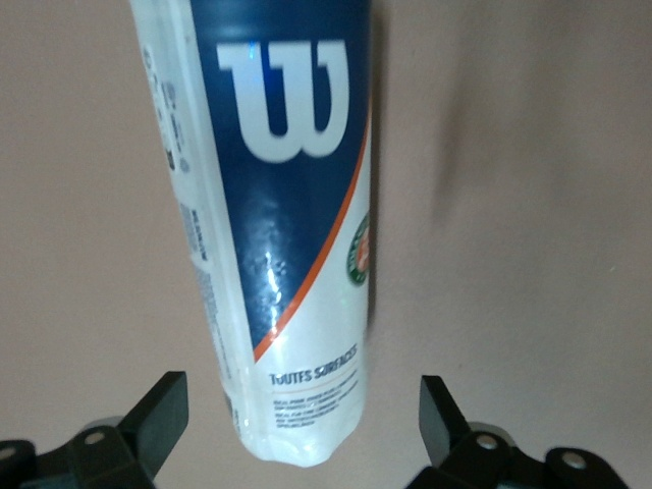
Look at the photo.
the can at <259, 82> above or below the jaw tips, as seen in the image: above
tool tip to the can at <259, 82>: 123mm
